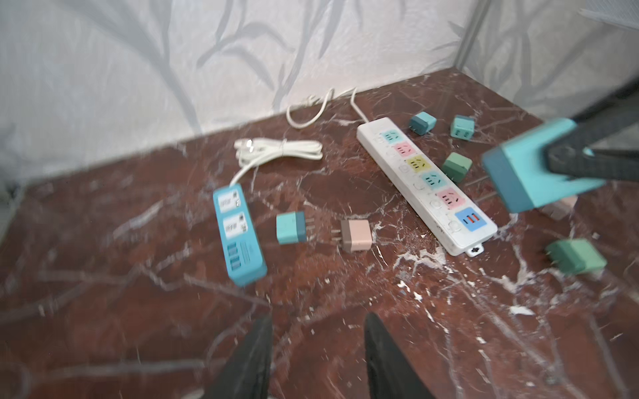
Starting at the light-blue square socket block @ x=529, y=186 in the picture, which horizontal direction leads away from the teal power strip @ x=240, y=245, right or left?
=> right
After exchanging the two side halves of this picture, would the right half contain the light-blue square socket block @ x=529, y=186?
=> no
